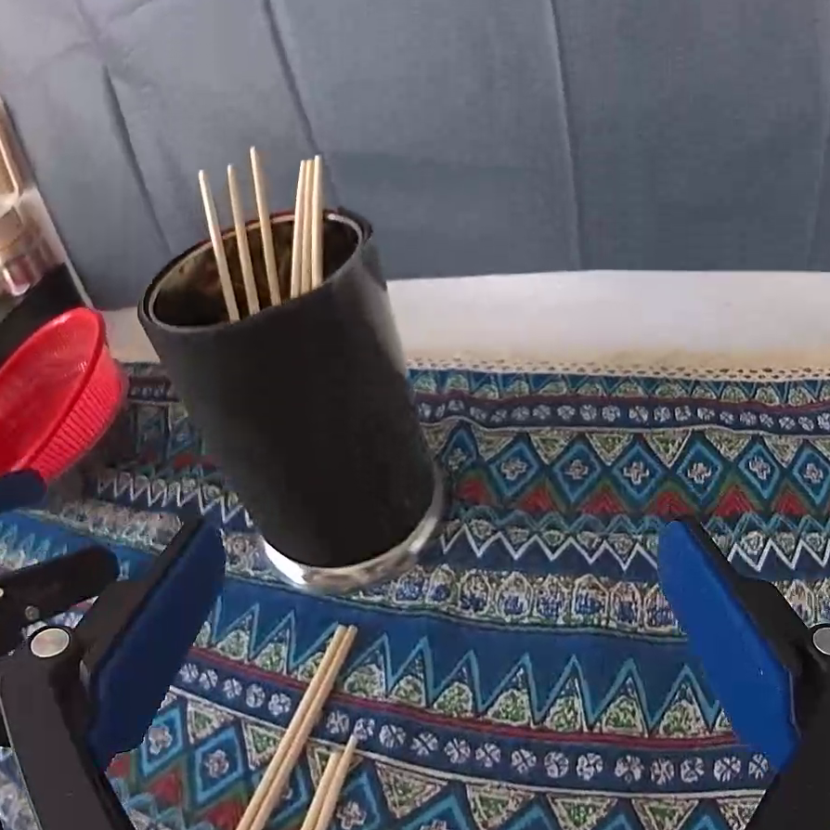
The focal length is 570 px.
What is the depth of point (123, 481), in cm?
37.6
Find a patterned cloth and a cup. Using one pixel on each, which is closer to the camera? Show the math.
Patterned cloth: at (551, 782), depth ~ 18.8 cm
Cup: at (297, 400), depth ~ 21.7 cm
Depths: 18.8 < 21.7
Closer: patterned cloth
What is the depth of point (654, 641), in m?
0.229
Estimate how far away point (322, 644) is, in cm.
25.8
